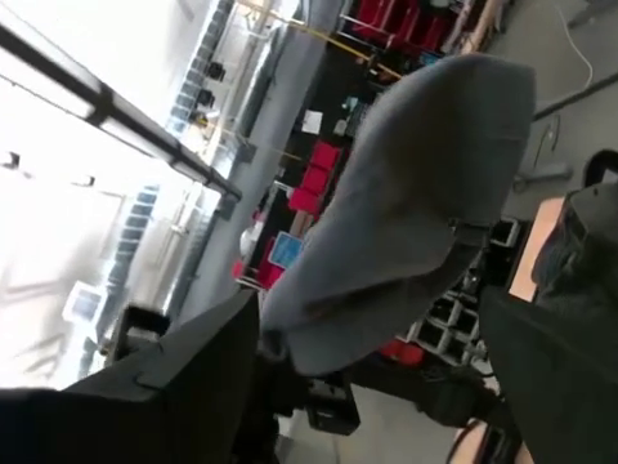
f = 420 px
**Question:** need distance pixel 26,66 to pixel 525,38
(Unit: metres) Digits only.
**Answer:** 3.69

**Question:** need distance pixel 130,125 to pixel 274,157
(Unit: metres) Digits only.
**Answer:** 2.70

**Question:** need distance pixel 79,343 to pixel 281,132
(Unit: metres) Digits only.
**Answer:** 3.05

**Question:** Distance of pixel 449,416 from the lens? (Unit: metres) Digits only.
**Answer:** 0.62

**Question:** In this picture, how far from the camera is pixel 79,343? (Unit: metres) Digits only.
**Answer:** 3.79

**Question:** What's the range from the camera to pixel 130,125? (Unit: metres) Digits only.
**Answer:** 2.32

